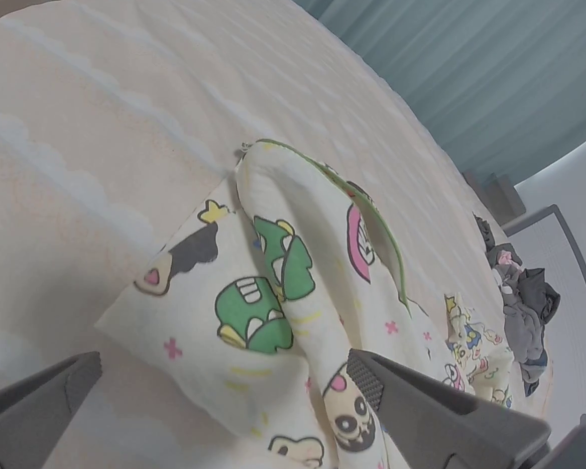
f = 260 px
real distance the spot at pixel (154,163) to the spot at pixel (289,171) - 77 mm
the spot at pixel (222,195) range from camera - 154 mm
the spot at pixel (61,28) depth estimate - 118 mm
